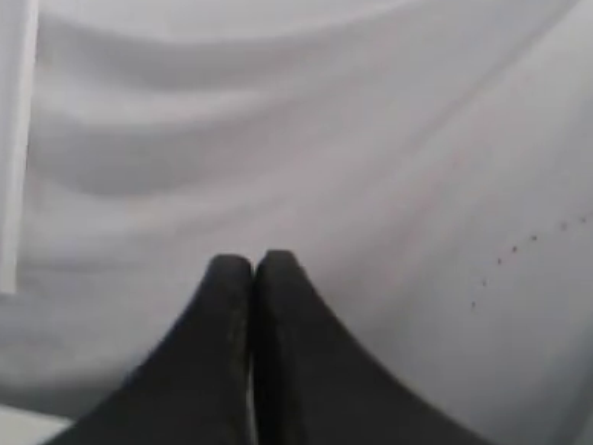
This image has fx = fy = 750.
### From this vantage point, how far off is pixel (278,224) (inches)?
36 inches

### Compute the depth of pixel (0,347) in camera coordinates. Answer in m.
0.93 meters

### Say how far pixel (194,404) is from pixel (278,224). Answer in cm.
83 centimeters

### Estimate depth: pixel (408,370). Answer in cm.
98 centimeters

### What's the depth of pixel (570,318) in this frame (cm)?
98 centimeters

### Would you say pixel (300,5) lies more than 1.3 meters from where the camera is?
No

